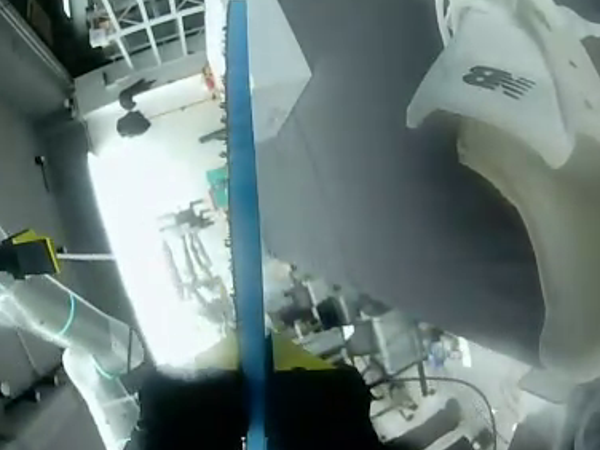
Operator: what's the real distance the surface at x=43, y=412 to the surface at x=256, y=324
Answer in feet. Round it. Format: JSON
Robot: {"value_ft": 9}
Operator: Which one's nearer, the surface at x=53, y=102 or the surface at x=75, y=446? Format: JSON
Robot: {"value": "surface at x=75, y=446"}
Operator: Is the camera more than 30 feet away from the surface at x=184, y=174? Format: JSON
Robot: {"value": false}
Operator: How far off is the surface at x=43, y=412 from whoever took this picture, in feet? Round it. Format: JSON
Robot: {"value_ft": 6}
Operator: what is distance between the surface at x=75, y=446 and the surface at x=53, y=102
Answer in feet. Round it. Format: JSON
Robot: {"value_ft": 15}
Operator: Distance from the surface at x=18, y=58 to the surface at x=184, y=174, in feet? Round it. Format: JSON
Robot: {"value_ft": 10}
